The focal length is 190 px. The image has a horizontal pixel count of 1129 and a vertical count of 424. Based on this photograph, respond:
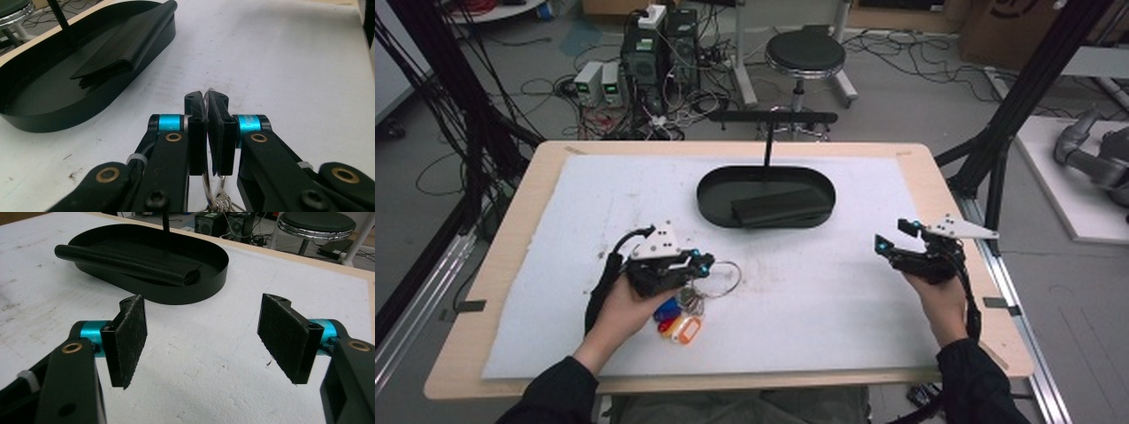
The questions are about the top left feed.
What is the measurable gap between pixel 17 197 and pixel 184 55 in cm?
24.8

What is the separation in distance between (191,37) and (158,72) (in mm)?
105

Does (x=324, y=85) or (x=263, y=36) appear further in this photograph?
(x=263, y=36)

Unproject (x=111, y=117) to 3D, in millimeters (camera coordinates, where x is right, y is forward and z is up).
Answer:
(-85, 218, -13)

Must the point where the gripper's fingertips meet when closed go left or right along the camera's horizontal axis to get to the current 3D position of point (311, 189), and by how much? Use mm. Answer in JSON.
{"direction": "right", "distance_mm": 21}

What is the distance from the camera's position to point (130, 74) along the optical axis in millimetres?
248

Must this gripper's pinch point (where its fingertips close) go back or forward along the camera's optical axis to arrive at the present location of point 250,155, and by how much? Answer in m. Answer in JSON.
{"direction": "back", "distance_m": 0.045}

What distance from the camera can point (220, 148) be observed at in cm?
8.2

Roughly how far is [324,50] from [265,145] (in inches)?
11.87

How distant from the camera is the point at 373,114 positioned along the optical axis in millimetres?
207

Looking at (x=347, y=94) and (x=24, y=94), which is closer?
(x=347, y=94)

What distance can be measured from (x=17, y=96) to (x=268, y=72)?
13.06 inches

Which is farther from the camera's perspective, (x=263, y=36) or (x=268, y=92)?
(x=263, y=36)

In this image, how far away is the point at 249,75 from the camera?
0.841 feet

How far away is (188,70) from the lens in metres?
0.27

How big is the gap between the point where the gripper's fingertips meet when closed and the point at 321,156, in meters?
0.14

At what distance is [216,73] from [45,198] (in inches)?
8.87

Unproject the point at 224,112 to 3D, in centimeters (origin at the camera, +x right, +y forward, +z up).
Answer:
(1.7, 8.8, -0.3)

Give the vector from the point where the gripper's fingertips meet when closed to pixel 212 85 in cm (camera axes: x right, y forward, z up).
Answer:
(2.3, 13.3, 3.2)

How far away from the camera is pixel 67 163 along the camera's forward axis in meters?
0.18

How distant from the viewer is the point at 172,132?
7.7cm

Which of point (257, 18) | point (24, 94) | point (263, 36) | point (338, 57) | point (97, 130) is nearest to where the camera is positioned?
point (97, 130)

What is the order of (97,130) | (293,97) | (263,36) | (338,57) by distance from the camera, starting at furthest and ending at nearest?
(263,36) → (338,57) → (293,97) → (97,130)

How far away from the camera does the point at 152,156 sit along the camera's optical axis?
0.06 meters

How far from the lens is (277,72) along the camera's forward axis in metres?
0.26

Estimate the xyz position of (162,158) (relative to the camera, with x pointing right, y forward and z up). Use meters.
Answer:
(-0.008, 0.062, -0.017)

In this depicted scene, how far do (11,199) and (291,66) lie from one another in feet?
1.12
